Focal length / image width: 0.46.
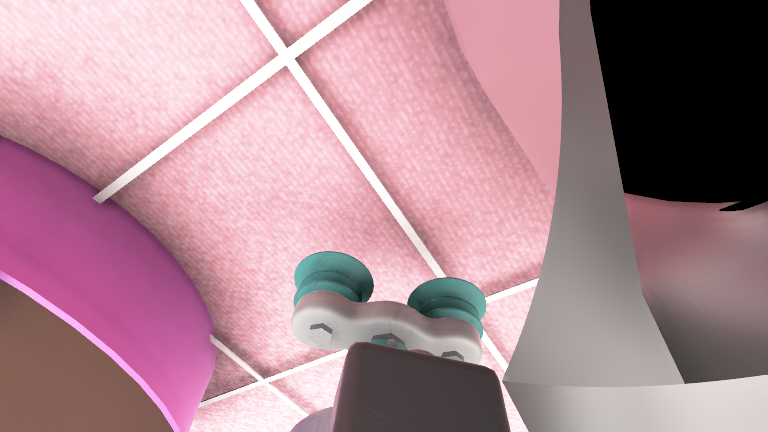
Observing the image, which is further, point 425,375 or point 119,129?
point 119,129

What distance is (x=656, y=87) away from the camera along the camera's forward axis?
0.139 meters

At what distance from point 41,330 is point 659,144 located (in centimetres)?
29.9

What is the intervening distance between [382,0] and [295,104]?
0.053 metres

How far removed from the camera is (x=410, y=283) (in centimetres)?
20.1

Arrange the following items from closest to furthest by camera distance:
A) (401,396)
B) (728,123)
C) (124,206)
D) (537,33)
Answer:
(537,33)
(401,396)
(728,123)
(124,206)

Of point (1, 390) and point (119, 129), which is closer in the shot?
point (119, 129)

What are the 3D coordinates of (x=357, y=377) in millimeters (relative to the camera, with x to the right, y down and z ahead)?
(-5, 29, 66)

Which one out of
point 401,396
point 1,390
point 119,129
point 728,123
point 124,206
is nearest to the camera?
point 401,396

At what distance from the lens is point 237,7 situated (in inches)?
5.31

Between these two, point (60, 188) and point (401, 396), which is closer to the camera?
point (401, 396)

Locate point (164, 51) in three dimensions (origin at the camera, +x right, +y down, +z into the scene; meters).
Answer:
(-0.088, -0.066, 0.145)

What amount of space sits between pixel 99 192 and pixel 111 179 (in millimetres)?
11

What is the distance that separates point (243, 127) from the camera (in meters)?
0.160

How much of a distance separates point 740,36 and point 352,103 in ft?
0.464

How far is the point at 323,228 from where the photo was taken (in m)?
0.186

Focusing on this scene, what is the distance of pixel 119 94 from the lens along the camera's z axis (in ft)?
0.511

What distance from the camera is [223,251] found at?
199 mm

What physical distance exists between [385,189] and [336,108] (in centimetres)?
4.0

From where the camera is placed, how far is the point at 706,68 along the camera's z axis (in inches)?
5.29

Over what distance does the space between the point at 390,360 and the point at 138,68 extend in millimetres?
157

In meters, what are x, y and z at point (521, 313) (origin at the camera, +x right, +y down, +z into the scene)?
(0.078, 0.056, 0.207)

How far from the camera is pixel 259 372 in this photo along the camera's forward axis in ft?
0.840
